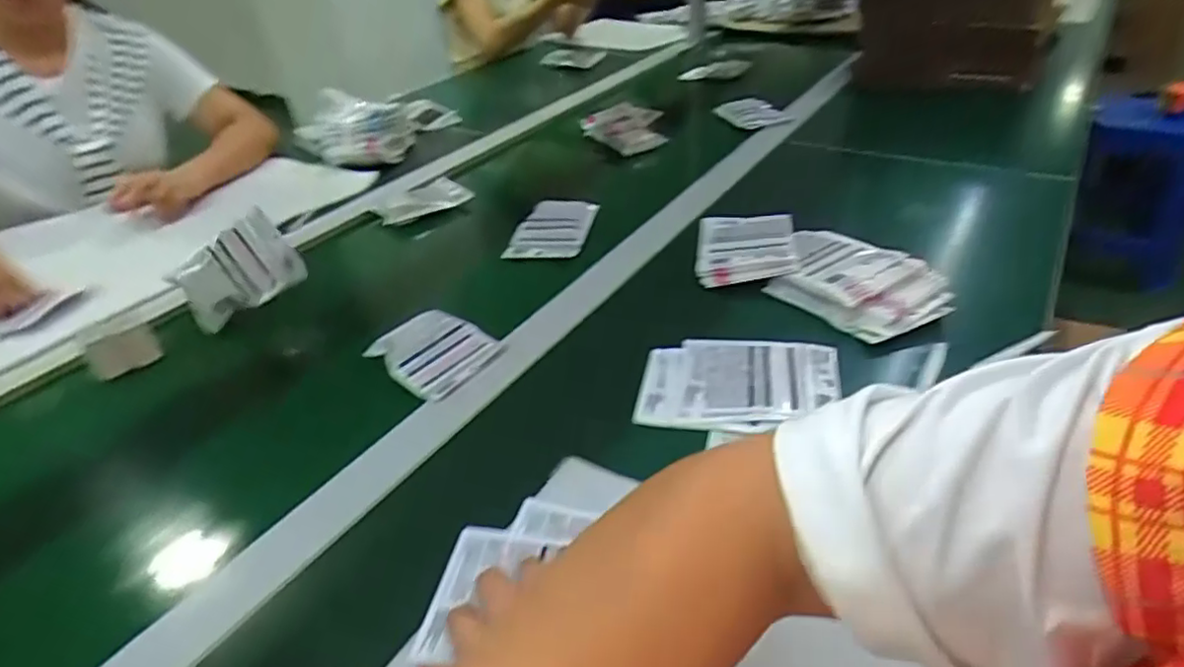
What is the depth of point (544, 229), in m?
0.84
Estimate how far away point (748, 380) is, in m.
0.56
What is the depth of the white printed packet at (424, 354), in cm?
64.1
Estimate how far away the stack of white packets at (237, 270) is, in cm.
74.5
